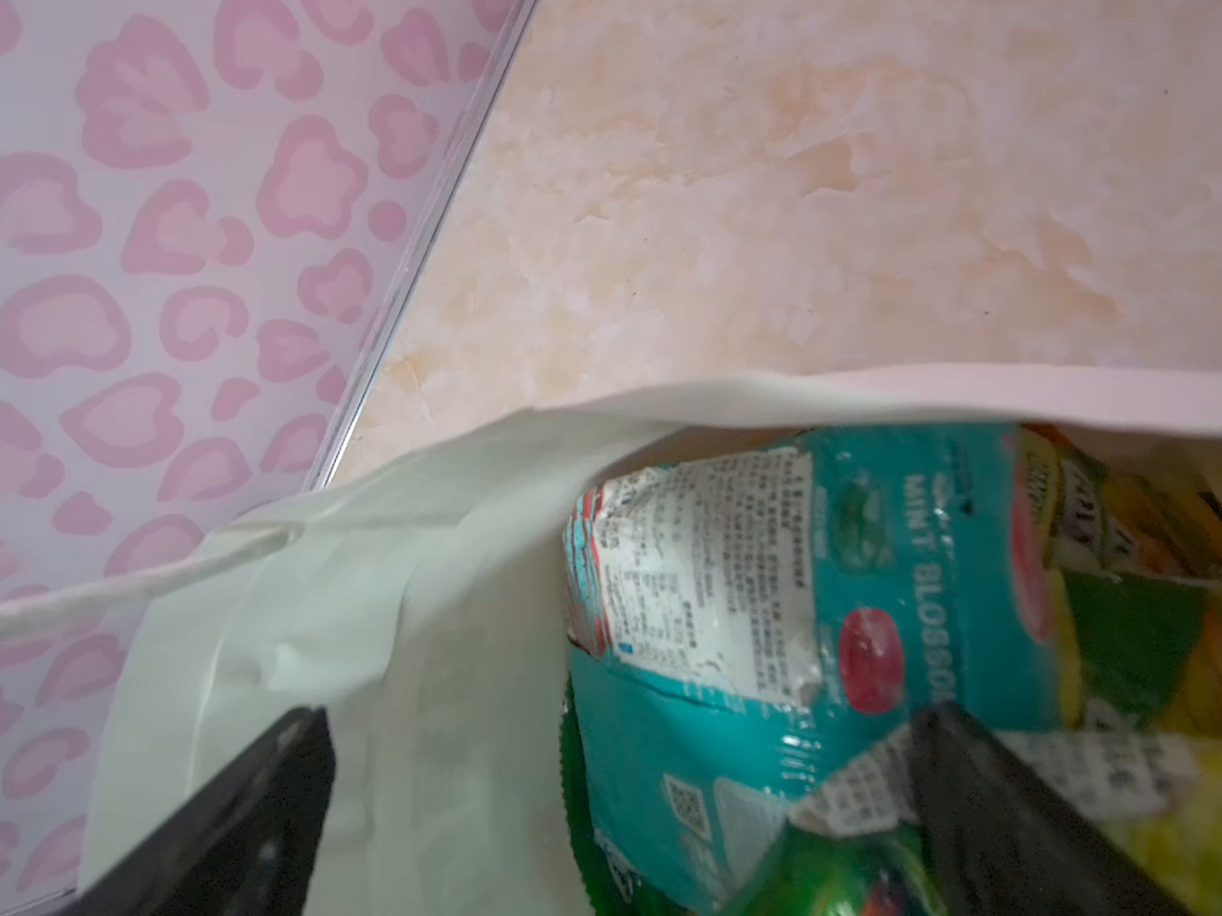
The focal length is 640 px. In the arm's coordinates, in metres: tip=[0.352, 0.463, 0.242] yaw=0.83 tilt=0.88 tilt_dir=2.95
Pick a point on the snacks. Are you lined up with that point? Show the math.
Snacks: at (747, 597)
Spot straight below the gripper: (724, 690)
Offset right in the image ~ 0.007 m
Offset up in the image ~ 0.017 m
Image right, in the arm's axes = (cos(yaw), sin(yaw)) = (cos(0.83), sin(0.83)) = (0.675, 0.738)
Image up, in the arm's axes = (-sin(yaw), cos(yaw)) = (-0.738, 0.675)
Move = offset right * image right + offset up * image up = 0.007 * (0.675, 0.738) + 0.017 * (-0.738, 0.675) = (-0.008, 0.017) m
Target = tip + move = (0.352, 0.463) + (-0.008, 0.017) = (0.344, 0.480) m
Length of the move = sqrt((-0.008)**2 + 0.017**2) = 0.019 m
Lined up (within 0.02 m)? 0.019 < 0.02, so yes
